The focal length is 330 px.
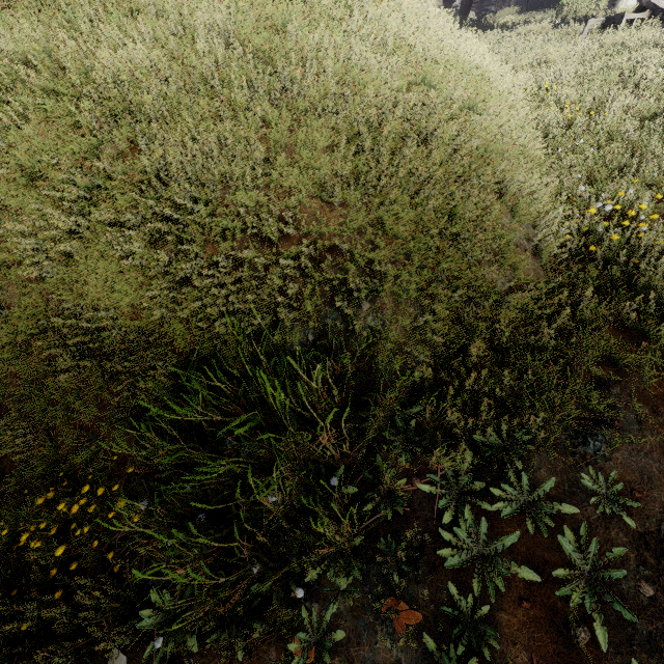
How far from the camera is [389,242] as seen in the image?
6.74 ft

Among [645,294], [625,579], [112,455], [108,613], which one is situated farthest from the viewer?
[112,455]

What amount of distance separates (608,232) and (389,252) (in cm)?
163

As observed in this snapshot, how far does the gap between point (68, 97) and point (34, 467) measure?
252cm

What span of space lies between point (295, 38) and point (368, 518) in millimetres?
3177

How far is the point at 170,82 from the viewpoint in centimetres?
202

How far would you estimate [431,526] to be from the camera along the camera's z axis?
1538 millimetres

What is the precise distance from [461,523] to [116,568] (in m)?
1.74

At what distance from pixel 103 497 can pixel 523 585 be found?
2.30m

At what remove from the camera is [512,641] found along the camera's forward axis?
1223mm

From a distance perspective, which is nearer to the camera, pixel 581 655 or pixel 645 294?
pixel 581 655

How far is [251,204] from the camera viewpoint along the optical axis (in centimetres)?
201

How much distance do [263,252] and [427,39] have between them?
324cm

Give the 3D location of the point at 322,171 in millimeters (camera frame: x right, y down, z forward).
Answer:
(-63, -1031, 2135)

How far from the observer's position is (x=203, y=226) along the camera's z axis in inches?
79.6

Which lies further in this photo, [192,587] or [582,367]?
[582,367]

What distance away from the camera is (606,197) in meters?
2.72

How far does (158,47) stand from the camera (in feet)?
7.51

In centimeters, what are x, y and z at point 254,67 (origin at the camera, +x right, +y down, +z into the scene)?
(-52, -178, 223)

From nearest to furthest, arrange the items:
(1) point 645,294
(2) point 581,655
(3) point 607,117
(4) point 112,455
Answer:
(2) point 581,655 → (1) point 645,294 → (4) point 112,455 → (3) point 607,117

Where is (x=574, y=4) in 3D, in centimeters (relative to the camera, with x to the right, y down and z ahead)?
(658, -890, 902)

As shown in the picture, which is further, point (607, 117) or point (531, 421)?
point (607, 117)

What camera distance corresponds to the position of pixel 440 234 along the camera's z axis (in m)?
2.14
